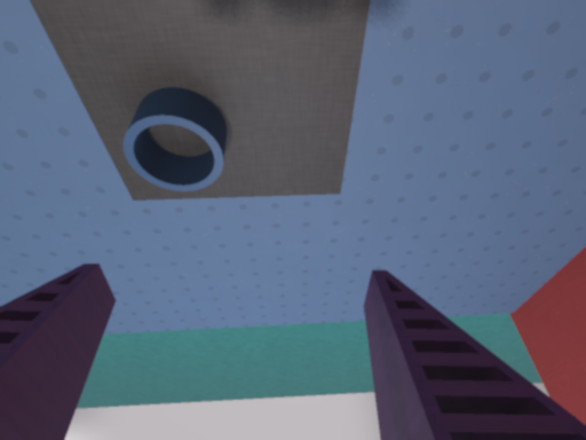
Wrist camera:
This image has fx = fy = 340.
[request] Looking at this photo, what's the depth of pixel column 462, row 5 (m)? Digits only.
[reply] 0.286
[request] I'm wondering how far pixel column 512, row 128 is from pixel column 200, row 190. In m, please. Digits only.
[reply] 0.375
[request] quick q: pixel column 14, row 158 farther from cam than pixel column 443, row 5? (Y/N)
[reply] Y
